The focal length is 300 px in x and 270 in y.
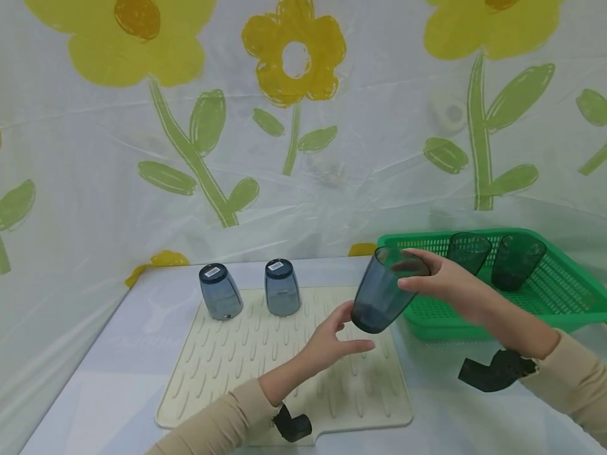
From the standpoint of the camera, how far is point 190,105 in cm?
57.0

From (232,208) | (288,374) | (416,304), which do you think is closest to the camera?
(288,374)

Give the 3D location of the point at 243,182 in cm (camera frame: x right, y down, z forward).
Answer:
(-13.5, -11.3, 67.0)

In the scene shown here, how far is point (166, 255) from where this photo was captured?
767 millimetres

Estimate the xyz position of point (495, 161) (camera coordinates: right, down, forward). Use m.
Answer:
(0.422, -0.161, 0.658)

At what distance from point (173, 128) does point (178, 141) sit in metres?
0.030

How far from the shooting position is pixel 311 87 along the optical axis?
1.865ft

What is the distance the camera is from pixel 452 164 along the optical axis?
0.667 m

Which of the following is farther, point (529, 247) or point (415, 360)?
point (529, 247)

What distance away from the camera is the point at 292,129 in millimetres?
608

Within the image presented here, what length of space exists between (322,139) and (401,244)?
32.4 cm

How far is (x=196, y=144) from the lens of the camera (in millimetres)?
610

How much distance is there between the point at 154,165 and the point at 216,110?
0.613ft

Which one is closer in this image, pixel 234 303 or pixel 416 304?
pixel 416 304

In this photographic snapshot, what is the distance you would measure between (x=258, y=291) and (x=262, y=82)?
1.608ft

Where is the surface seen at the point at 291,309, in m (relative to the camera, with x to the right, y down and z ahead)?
(-0.026, 0.190, 0.616)

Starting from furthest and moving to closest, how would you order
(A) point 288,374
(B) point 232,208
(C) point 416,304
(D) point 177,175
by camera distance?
(B) point 232,208 → (D) point 177,175 → (C) point 416,304 → (A) point 288,374

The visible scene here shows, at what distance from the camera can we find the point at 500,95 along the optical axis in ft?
1.928

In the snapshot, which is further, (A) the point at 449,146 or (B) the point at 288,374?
(A) the point at 449,146

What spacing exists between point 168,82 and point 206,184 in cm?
23.0

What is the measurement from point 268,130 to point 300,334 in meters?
0.461

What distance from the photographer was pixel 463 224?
0.734m

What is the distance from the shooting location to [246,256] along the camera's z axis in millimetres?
788
